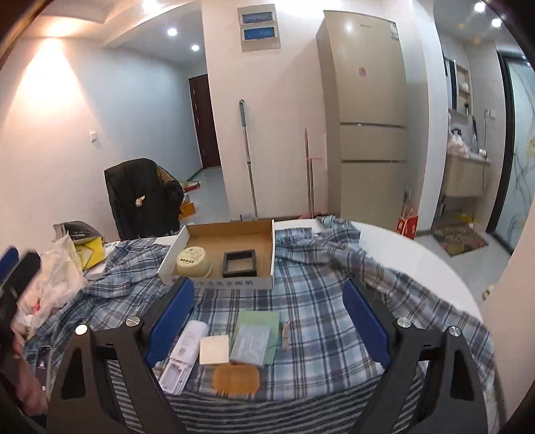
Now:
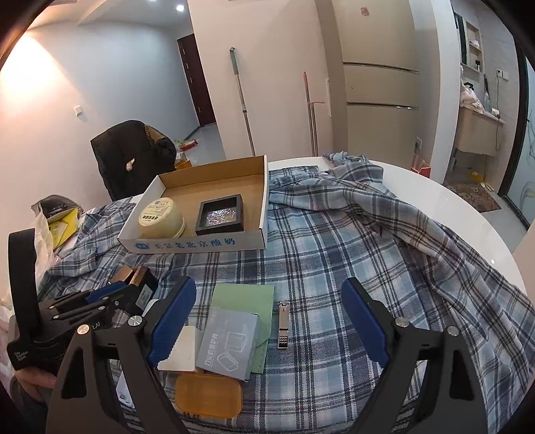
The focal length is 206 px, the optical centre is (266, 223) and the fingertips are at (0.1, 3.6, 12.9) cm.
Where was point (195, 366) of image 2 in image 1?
[229, 359]
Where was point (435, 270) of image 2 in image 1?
[388, 302]
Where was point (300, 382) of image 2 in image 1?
[296, 369]
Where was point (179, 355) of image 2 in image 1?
[218, 353]
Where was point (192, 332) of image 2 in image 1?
[226, 339]
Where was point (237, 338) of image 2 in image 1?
[257, 342]
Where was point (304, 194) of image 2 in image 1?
[300, 251]
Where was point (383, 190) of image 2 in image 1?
[357, 248]
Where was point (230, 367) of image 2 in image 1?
[253, 359]
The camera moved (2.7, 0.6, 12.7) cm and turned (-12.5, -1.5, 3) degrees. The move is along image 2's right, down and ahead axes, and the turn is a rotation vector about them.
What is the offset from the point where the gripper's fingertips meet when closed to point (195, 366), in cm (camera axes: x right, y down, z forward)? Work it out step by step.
Match in image 1: (229, 359)
Lens distortion: large, but it mostly cancels out here
Without the rotation = (229, 359) rotated by (12.5, 1.5, -3) degrees = (243, 303)
Shift in y = 303 − 366 = -63 px
Pixels from centre = 303 − 223 = 80 px
Depth = (focal length × move down − pixels from centre × move ahead) / shift = (206 × 0.6 − 80 × 12.7) / (-63) = (123.6 − 1016) / (-63) = -892.4 / (-63) = 14.2 cm
Right of the camera ≈ -6.3 cm
Down from the camera ≈ 12.7 cm
Offset = (right, down, depth) − fingertips = (-6.3, 12.7, 14.2) − (0.1, 3.6, 12.9) = (-6.4, 9.1, 1.3) cm
Between the fingers? no
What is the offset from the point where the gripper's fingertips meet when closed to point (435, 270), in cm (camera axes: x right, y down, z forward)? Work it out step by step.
Match in image 1: (388, 302)
Lens distortion: too large to triangulate
Depth ≈ 16.5 cm
Right of the camera ≈ 18.6 cm
Down from the camera ≈ 5.2 cm
Offset = (right, down, depth) − fingertips = (18.6, 5.2, 16.5) − (0.1, 3.6, 12.9) = (18.5, 1.6, 3.6) cm
Between the fingers? no
